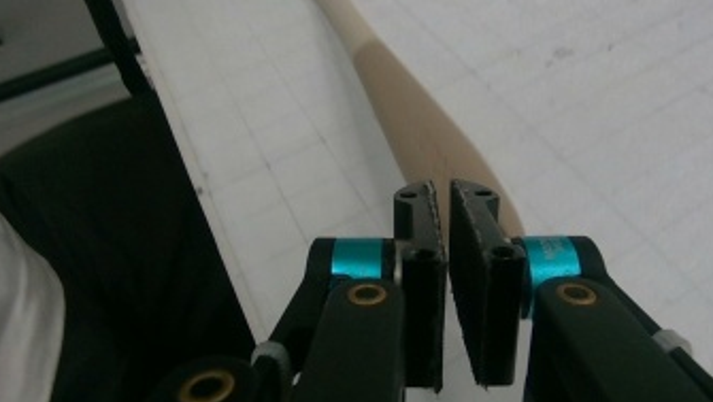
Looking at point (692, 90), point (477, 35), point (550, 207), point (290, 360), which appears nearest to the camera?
point (290, 360)

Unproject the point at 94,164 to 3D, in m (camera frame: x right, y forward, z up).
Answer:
(-0.169, 0.314, 0.023)

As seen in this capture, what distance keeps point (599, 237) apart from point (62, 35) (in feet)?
5.162

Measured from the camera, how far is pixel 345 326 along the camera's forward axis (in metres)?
0.062

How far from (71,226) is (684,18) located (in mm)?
349

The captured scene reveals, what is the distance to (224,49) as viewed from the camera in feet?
0.748

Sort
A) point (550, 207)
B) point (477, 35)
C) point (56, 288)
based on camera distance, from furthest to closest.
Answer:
point (56, 288)
point (477, 35)
point (550, 207)

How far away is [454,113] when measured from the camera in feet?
0.606

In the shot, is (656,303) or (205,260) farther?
(205,260)

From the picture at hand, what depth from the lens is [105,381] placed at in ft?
0.797

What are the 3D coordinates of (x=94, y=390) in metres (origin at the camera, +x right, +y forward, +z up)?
(-0.130, 0.239, -0.094)

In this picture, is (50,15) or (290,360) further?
(50,15)

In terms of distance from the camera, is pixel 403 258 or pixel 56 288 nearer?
pixel 403 258

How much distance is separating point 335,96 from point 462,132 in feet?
0.189

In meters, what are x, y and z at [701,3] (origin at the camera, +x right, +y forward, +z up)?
(0.164, 0.206, 0.094)

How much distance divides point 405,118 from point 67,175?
0.241 meters

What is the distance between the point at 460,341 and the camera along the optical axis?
123 mm

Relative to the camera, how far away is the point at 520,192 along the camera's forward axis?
0.522 ft

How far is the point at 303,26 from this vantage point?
231mm

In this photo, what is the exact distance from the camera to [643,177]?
0.156 m

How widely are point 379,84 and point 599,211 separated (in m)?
0.099

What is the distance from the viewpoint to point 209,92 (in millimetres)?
211

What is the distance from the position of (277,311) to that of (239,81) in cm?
11.4
